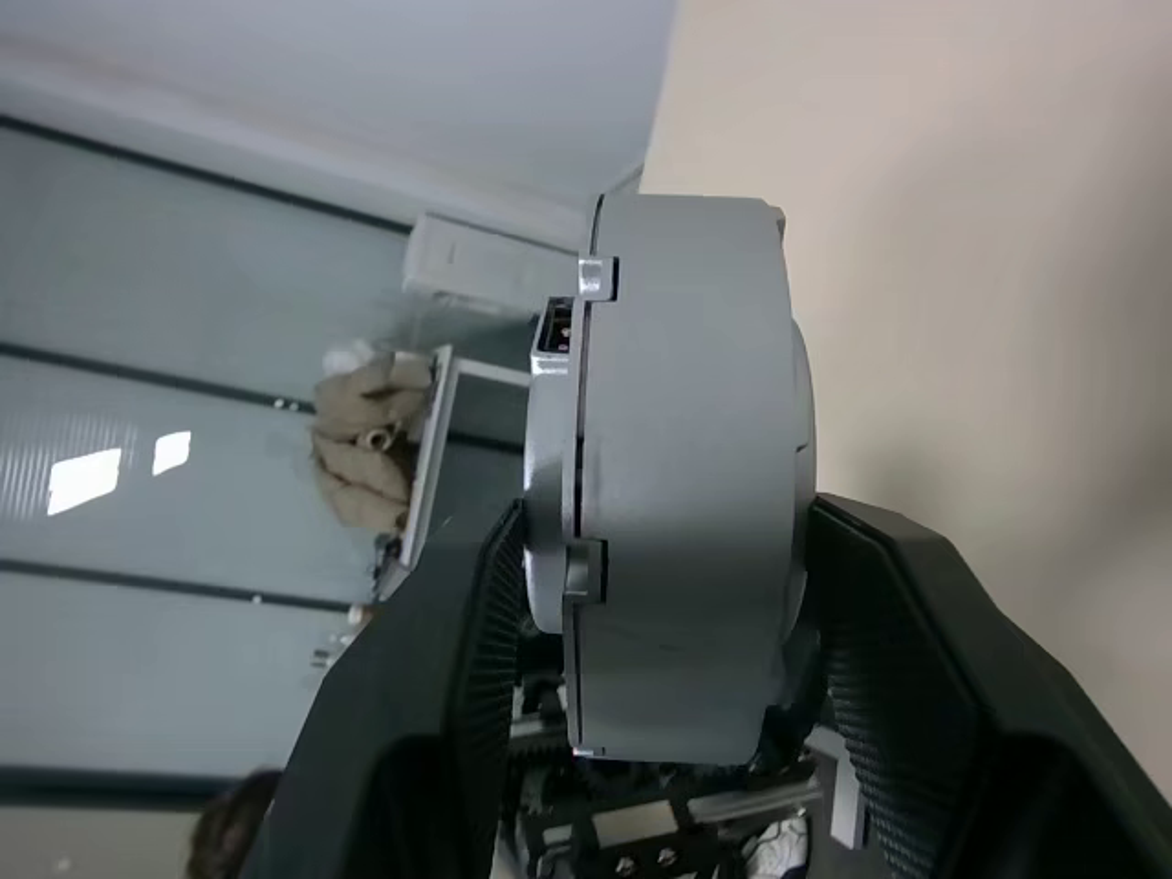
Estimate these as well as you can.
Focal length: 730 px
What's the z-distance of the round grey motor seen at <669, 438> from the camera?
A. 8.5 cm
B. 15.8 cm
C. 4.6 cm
A

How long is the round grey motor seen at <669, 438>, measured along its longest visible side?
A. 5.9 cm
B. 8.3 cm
B

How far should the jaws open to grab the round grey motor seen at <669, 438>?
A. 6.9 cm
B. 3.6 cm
B

